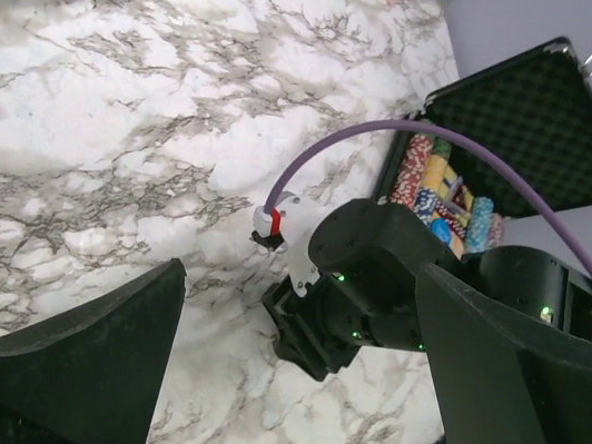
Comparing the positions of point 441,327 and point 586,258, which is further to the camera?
point 586,258

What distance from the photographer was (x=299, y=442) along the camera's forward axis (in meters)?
0.462

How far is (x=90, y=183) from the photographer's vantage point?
370 mm

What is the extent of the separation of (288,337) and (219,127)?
228mm

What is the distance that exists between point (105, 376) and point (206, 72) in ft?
1.353

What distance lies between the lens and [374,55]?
2.175 feet

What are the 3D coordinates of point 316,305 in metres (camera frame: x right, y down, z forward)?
(0.018, 0.070, 0.366)

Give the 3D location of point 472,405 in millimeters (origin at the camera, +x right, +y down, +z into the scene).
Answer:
(40, 41, 95)

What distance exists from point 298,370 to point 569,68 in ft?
1.625

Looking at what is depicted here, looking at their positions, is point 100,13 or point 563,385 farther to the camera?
point 100,13

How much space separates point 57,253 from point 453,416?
328 millimetres

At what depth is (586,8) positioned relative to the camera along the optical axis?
690mm

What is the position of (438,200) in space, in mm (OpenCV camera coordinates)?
(222, -33, 664)

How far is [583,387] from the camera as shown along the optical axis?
0.180 feet

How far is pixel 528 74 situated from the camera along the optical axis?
1.834ft

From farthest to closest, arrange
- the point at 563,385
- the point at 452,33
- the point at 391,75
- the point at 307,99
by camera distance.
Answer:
the point at 452,33 > the point at 391,75 > the point at 307,99 > the point at 563,385

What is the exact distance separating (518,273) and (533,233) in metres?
0.630

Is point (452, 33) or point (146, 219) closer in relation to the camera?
point (146, 219)

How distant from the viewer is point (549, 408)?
64 mm

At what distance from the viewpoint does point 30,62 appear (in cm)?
35.4

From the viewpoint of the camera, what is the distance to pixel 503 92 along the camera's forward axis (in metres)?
0.597

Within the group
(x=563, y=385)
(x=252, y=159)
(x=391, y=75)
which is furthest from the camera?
(x=391, y=75)
